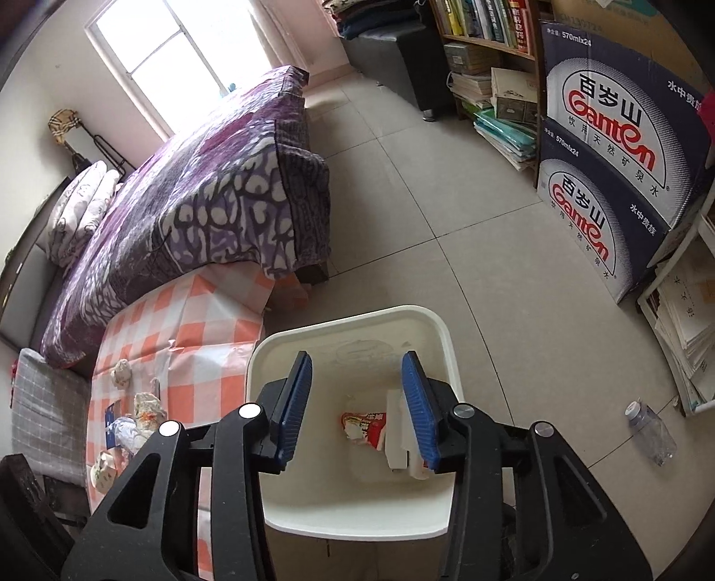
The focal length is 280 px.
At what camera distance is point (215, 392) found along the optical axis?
0.981 feet

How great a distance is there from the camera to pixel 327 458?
1.242ft

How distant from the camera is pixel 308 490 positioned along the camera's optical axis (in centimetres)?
29.2

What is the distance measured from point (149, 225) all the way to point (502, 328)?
30.03 inches

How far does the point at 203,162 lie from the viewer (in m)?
0.514

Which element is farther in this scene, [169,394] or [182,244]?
[182,244]

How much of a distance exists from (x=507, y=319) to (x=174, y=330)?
0.605 meters

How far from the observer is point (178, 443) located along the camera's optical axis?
5.6cm

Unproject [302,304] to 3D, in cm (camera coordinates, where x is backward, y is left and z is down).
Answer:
(-64.7, 13.0, 2.9)

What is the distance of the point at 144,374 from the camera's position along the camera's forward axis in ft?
1.181

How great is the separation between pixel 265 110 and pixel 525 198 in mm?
716

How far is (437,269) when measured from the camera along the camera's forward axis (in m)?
0.590

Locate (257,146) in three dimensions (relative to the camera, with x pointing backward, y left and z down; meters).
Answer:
(-0.432, 0.184, -0.266)

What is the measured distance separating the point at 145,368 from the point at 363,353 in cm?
38.3

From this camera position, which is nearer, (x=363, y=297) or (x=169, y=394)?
(x=169, y=394)

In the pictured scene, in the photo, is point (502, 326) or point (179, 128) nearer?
point (502, 326)

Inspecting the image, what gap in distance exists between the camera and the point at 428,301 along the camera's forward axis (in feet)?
1.836
